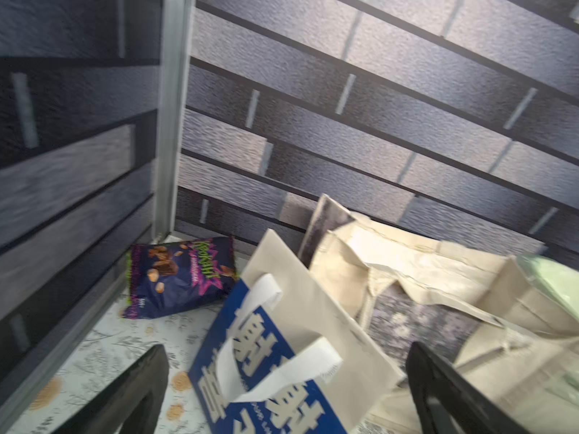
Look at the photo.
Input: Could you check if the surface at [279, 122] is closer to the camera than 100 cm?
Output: yep
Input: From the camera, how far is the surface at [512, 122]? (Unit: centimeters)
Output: around 48.9 cm
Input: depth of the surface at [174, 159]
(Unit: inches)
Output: around 21.3 in
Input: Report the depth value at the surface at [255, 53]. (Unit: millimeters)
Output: around 449 mm
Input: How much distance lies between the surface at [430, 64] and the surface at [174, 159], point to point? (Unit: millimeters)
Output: around 539 mm
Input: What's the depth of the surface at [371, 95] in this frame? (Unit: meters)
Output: around 0.476 m
